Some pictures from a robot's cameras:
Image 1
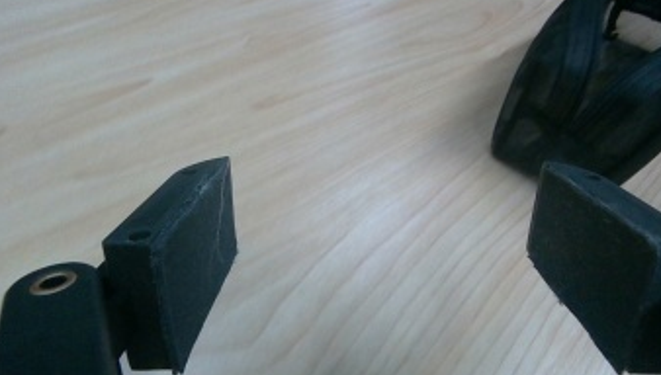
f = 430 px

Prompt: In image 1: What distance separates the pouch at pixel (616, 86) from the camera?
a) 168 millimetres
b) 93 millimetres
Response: a

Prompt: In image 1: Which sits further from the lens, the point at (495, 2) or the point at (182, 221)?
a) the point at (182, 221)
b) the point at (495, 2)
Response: b

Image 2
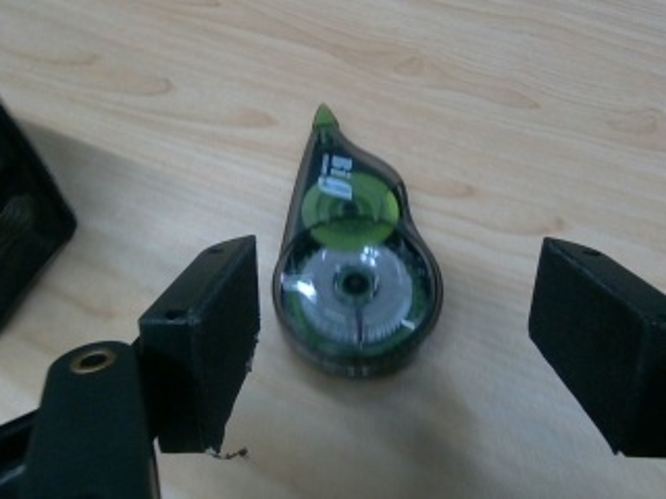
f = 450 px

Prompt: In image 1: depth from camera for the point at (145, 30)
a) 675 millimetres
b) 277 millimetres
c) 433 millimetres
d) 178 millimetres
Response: b

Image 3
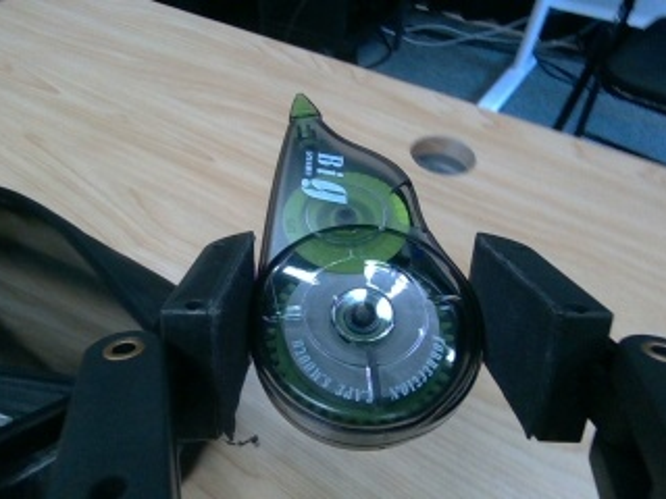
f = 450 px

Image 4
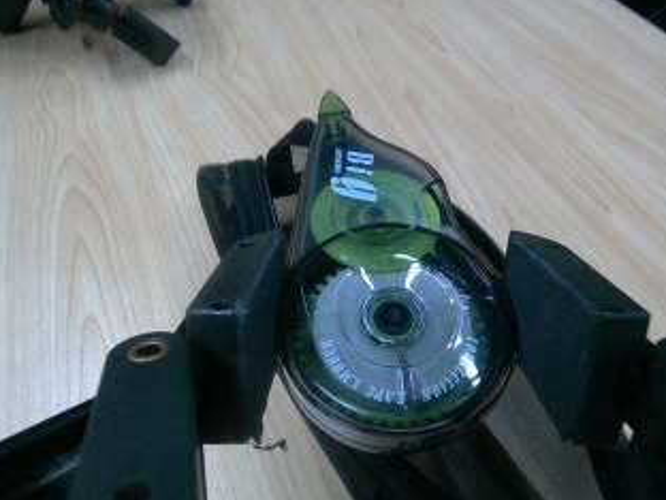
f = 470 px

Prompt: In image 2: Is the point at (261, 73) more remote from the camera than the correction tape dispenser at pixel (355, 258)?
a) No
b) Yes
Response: b

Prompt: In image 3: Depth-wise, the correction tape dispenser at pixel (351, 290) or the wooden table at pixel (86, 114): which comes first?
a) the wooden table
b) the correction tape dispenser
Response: b

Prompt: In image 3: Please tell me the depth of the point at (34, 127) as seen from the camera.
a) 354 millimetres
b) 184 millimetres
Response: a

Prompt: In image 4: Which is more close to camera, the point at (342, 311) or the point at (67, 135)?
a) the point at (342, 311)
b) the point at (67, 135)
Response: a

